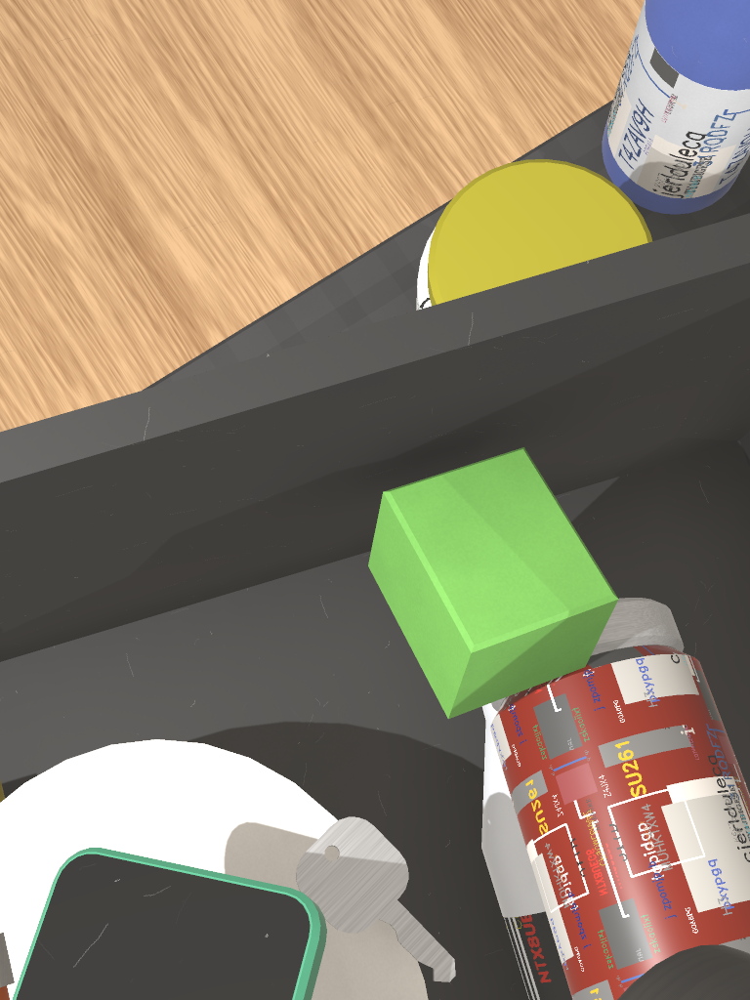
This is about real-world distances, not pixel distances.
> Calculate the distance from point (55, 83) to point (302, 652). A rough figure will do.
~1.11 metres
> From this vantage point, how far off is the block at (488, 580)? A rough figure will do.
I'd estimate 0.36 metres.
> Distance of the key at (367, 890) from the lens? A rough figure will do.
It's about 0.37 metres away.
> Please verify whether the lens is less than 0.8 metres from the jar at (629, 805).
yes
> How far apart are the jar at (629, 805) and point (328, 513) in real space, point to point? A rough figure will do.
Just about 0.13 metres.
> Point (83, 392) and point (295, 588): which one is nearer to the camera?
It's point (295, 588).
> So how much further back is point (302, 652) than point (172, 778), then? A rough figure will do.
By about 0.09 metres.
